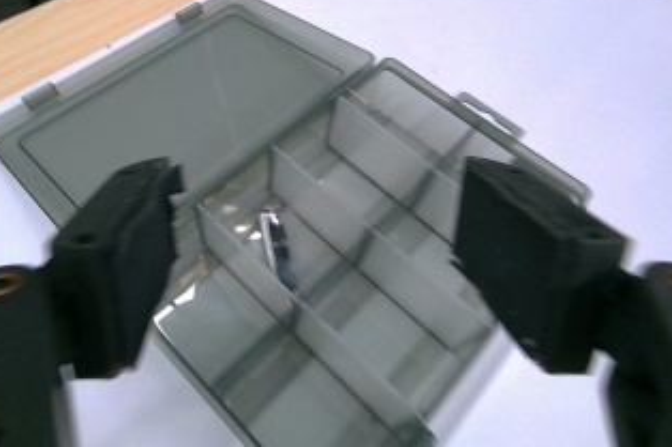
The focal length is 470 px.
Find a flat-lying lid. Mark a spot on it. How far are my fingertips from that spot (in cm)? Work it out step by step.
Where the fingertips would meet: pixel (328, 198), depth ~ 11.2 cm
Flat-lying lid: pixel (191, 99), depth ~ 28.9 cm
Forward = object depth - fingertip depth = 28.9 - 11.2 = 17.7 cm
Right of the fingertips ~ -6.9 cm
Down from the fingertips ~ -5.9 cm
Total distance = sqrt(forward**2 + right**2 + down**2) = sqrt(17.7**2 + (-6.9)**2 + (-5.9)**2) = 19.9 cm
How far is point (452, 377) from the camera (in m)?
0.21
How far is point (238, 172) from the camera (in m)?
0.23
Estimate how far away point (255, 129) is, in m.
0.28
